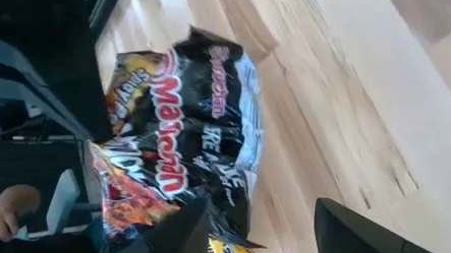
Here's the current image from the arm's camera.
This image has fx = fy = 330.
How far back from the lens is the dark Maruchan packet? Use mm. roughly 158 millimeters
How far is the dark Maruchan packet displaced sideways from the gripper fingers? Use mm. 37 millimeters to the left
